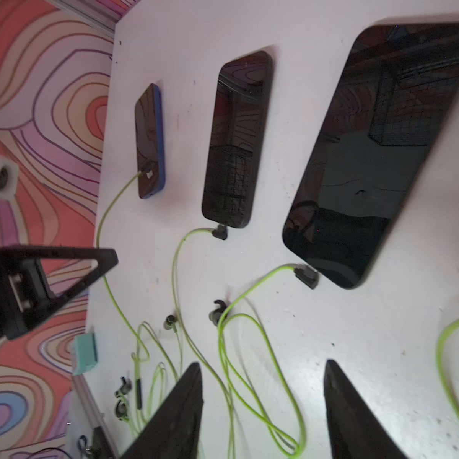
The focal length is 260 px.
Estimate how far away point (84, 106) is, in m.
0.561
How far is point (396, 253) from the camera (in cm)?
15.6
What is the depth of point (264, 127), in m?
0.234
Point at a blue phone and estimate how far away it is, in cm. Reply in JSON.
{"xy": [148, 109], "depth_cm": 38.1}
